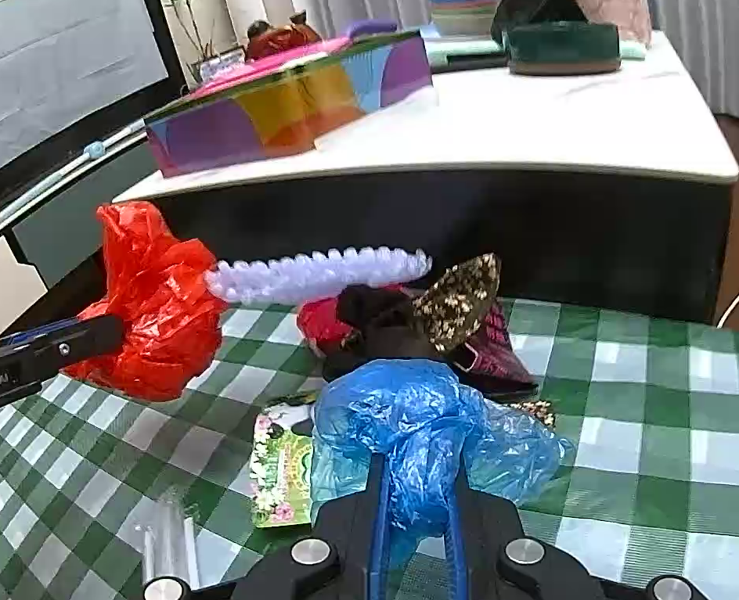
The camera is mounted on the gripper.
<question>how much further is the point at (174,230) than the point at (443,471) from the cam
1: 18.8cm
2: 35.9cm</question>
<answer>2: 35.9cm</answer>
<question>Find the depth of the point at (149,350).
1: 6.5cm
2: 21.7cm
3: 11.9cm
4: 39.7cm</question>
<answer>2: 21.7cm</answer>
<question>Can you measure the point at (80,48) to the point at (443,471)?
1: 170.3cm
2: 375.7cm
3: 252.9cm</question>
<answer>1: 170.3cm</answer>
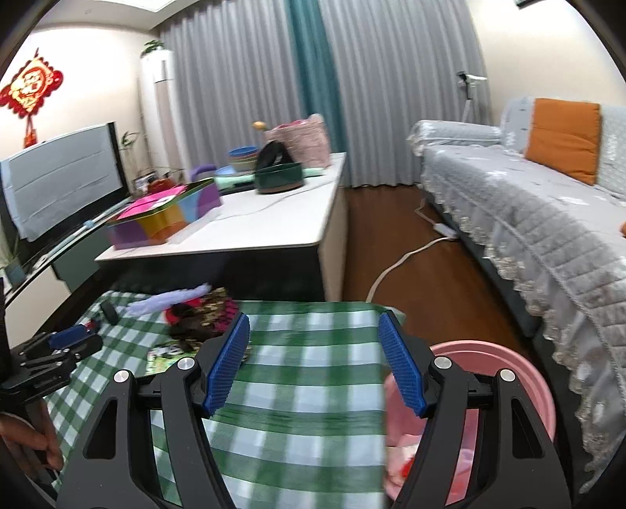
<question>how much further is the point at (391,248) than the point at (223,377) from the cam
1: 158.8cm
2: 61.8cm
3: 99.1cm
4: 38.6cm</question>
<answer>3: 99.1cm</answer>
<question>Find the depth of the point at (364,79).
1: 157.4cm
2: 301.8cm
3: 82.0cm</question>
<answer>1: 157.4cm</answer>
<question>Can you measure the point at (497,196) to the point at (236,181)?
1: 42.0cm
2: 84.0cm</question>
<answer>2: 84.0cm</answer>
